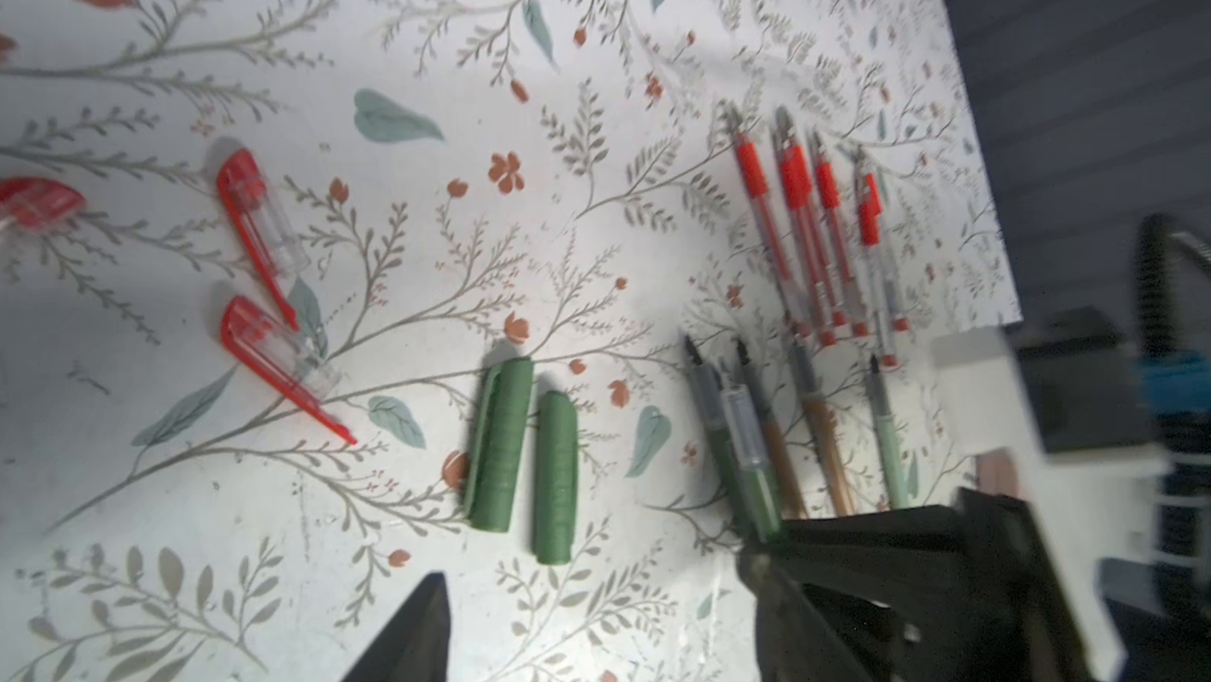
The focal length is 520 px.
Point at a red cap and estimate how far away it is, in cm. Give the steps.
Position in the image: (756, 183)
Opposite edges: (741, 140), (760, 196)
Apparent size = sqrt((760 - 741)**2 + (196 - 140)**2) = 59 px
True size ~ 3.3 cm
Depth = focal length * true size / apparent size = 520 * 3.3 / 59 = 29.1 cm
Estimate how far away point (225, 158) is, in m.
0.156
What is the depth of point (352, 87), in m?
0.181
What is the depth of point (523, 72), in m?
0.226
